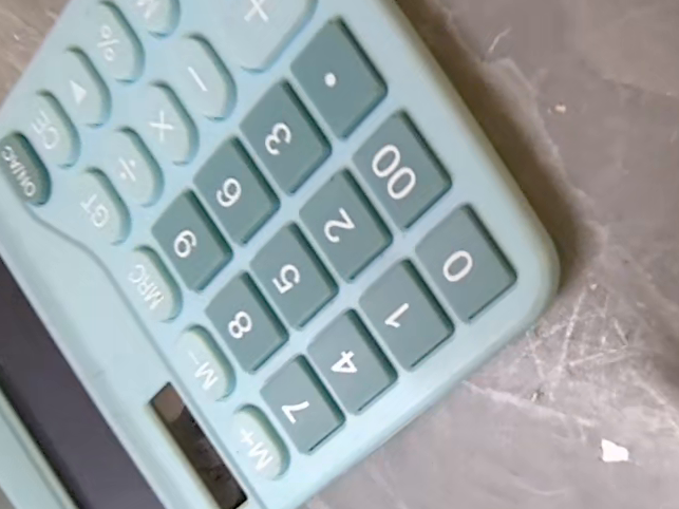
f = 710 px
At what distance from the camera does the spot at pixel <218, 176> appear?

Around 7 inches

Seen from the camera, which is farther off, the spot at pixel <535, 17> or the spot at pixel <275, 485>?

The spot at pixel <275, 485>

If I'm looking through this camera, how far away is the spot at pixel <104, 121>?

Around 7 inches

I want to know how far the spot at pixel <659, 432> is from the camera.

Around 5 inches

